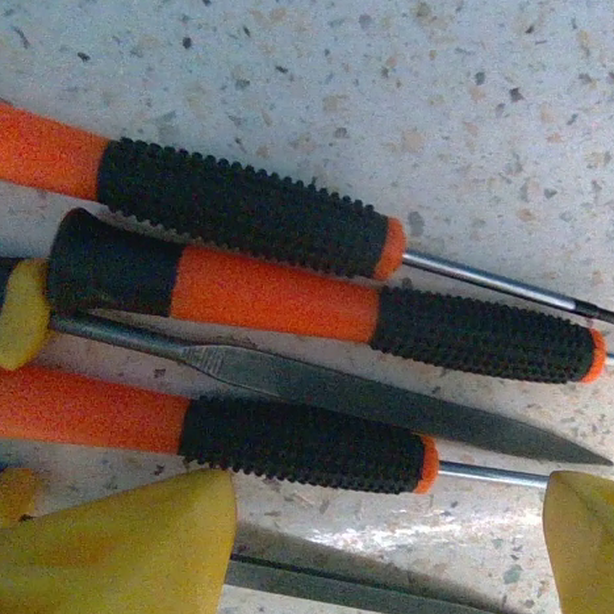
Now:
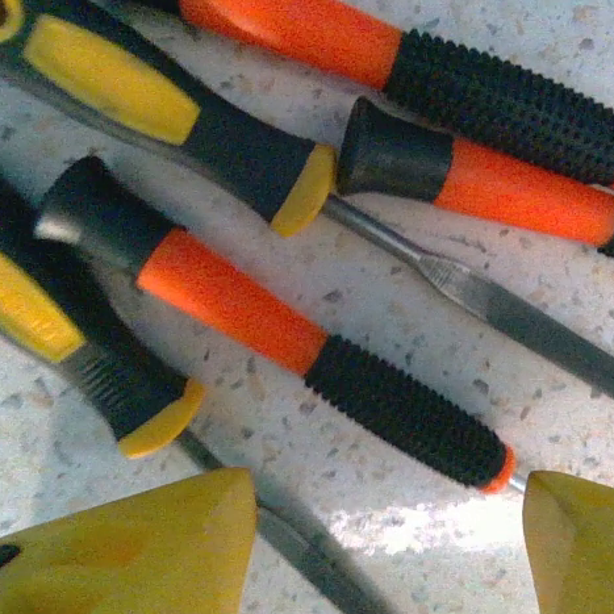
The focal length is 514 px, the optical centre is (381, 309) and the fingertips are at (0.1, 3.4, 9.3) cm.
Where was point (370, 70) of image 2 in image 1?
[78, 182]
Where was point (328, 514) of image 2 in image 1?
out of view
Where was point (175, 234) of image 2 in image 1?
out of view
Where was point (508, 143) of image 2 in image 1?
[247, 244]
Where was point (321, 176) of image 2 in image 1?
[33, 295]
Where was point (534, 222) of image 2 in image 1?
[288, 323]
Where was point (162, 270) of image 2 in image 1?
out of view
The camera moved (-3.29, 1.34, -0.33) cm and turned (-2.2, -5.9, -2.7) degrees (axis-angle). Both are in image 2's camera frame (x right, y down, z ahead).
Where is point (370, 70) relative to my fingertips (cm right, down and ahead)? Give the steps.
Same point in image 1: (78, 182)
Lens distortion: small
Corrected for the turn = (78, 182) rotated by (2.2, 5.9, 2.7) degrees = (149, 156)
Shift in x = 149 - 370 = -221 px
Pixels from centre = 149 - 381 = -232 px
Depth = (focal length * move right - pixels from centre * move ahead) / shift = (514 * (-3.29) - (-232) * (-0.33)) / (-221) = (-1691.06 - 76.56) / (-221) = -1767.62 / (-221) = 8.0 cm
Right of the camera = (x - centre x) * depth / focal length = (370 - 381) * 8.0 / 514 = -0.2 cm
Down from the camera = (y - centre y) * depth / focal length = (70 - 309) * 8.0 / 514 = -3.7 cm
Offset = (right, down, depth) - fingertips = (-0.2, -3.7, 8.0) - (0.1, 3.4, 9.3) = (-0.3, -7.1, -1.3) cm
Between the fingers? no
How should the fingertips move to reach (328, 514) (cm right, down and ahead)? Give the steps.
Same point in image 1: out of view, so can't triangulate
Depth by eye ≈ 11.0 cm
Right of the camera = (x - centre x) * depth / focal length = (328 - 381) * 11.0 / 514 = -1.1 cm
Down from the camera = (y - centre y) * depth / focal length = (514 - 309) * 11.0 / 514 = 4.4 cm
Offset = (right, down, depth) - fingertips = (-1.1, 4.4, 11.0) - (0.1, 3.4, 9.3) = (-1.2, 1.0, 1.7) cm
Between the fingers? maybe
